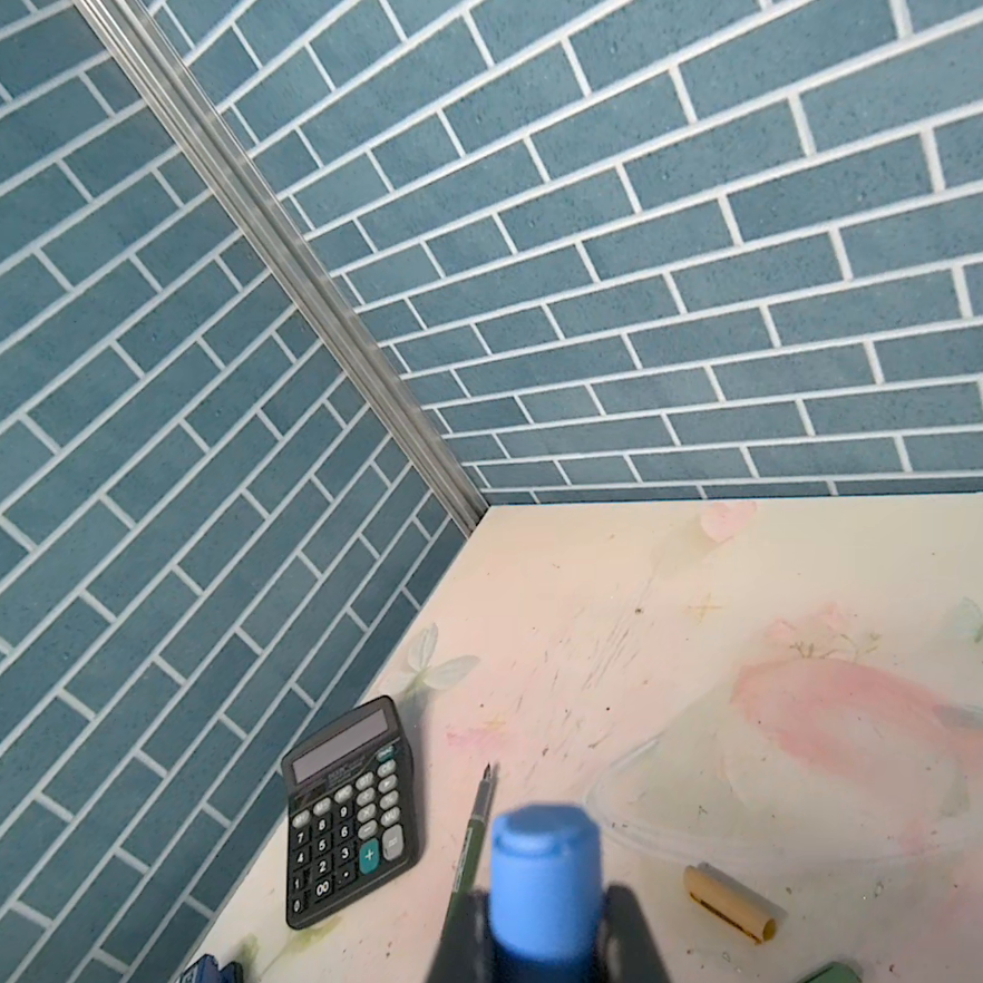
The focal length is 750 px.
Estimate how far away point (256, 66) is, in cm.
62.3
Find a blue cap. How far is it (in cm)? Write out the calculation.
Location: (544, 876)
Edge pixels: (490, 883), (601, 883)
Size in pixels = 601 - 490 = 111 px
True size ≈ 1.2 cm
Distance = focal length * true size / size in pixels = 750 * 1.2 / 111 = 8.1 cm
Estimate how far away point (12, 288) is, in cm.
58.8
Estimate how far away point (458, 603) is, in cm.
77.7
